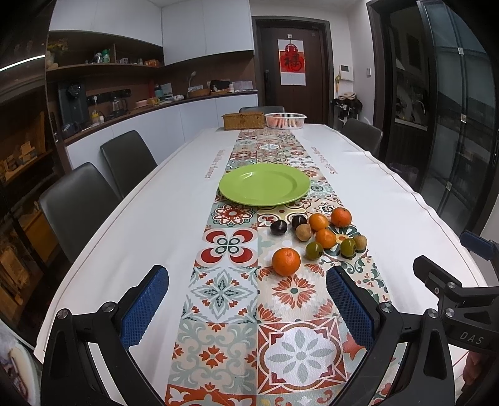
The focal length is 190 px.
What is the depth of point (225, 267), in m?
0.28
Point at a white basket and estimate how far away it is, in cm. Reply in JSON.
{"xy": [276, 120], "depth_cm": 103.3}
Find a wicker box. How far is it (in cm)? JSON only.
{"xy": [234, 120], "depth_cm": 109.1}
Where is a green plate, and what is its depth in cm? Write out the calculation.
Location: (259, 184)
Edge pixels: (219, 184), (309, 184)
Span in the image = 309 - 219 = 90 px
True span ≈ 21.6 cm
Distance = focal length × true span / span in the image = 190 × 21.6 / 90 = 45.6 cm
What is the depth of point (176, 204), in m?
0.45
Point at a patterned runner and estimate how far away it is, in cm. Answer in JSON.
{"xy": [262, 337], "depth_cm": 18.8}
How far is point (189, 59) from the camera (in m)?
1.53
